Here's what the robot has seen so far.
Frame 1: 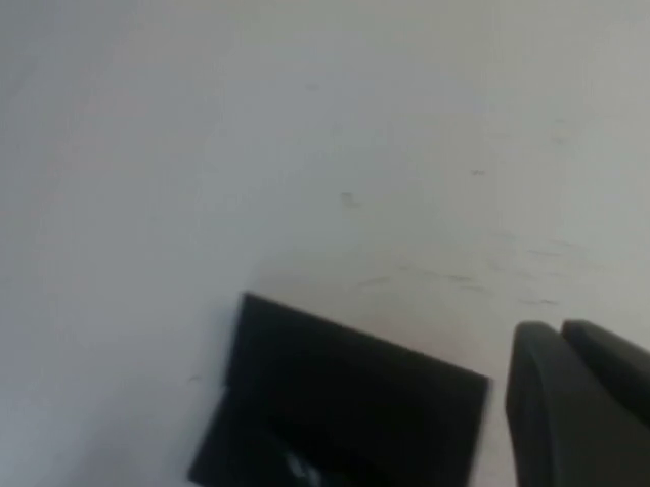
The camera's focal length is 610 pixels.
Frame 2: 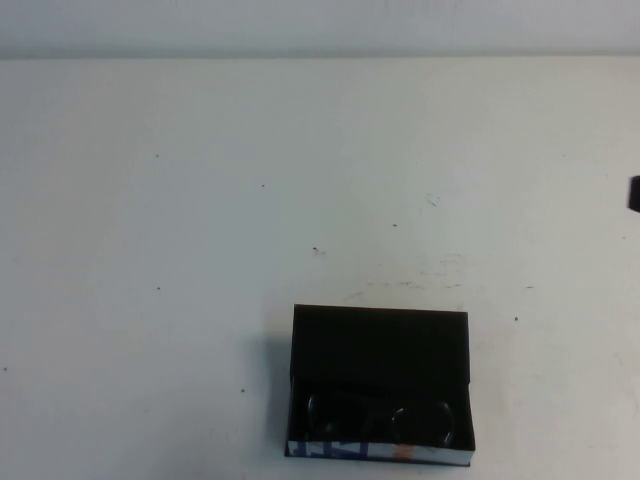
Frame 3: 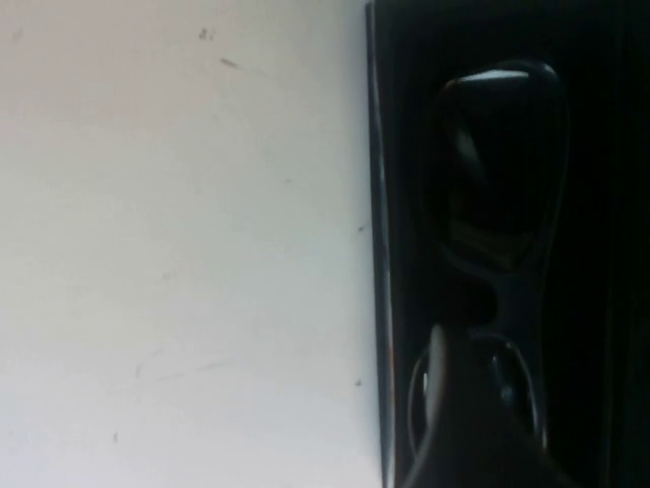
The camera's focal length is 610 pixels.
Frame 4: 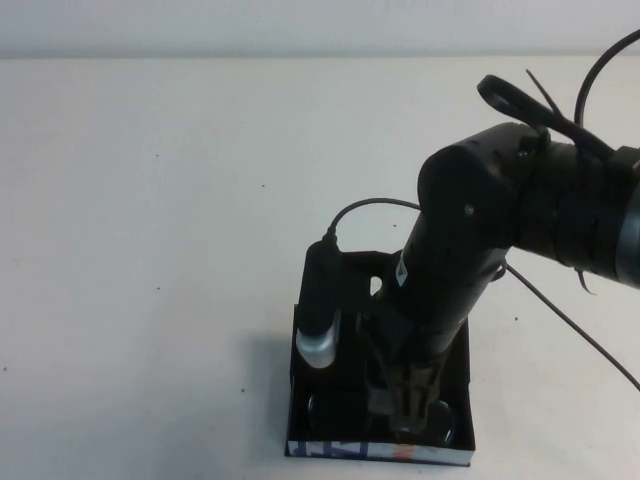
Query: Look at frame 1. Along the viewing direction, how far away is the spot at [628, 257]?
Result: about 39.1 centimetres
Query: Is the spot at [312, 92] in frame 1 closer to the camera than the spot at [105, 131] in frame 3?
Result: no
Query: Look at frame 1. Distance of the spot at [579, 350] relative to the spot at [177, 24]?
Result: about 61.6 centimetres
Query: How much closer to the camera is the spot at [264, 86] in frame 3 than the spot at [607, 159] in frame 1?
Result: 23.2 centimetres
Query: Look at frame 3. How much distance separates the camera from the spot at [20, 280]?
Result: about 21.2 centimetres
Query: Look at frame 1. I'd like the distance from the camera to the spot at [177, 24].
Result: about 63.4 centimetres
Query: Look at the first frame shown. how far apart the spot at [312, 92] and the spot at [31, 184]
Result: about 29.2 centimetres
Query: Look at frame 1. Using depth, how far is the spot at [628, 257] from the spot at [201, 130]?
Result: about 36.2 centimetres
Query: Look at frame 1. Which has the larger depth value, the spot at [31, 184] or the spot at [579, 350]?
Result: the spot at [31, 184]
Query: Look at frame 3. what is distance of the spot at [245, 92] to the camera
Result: about 19.5 centimetres
